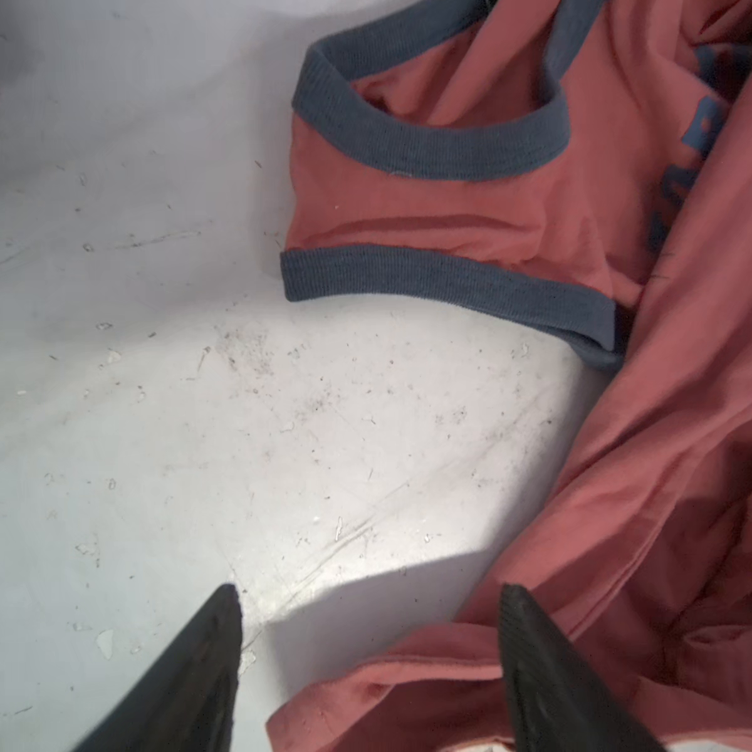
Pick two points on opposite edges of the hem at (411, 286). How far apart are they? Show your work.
Physical size: about 14.4 cm
Opposite edges: (281, 258), (616, 331)
Size in pixels = sqrt((616 - 281)^2 + (331 - 258)^2) = 343 px
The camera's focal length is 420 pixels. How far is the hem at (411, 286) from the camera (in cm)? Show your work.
Distance = focal length * physical size / size in pixels = 420 * 14.4 / 343 = 17.6 cm
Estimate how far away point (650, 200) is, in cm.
20.1
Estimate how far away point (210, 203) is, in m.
0.16
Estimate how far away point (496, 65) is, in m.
0.18
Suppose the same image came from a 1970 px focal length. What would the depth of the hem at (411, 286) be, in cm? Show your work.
Distance = focal length * physical size / size in pixels = 1970 * 14.4 / 343 = 82.7 cm
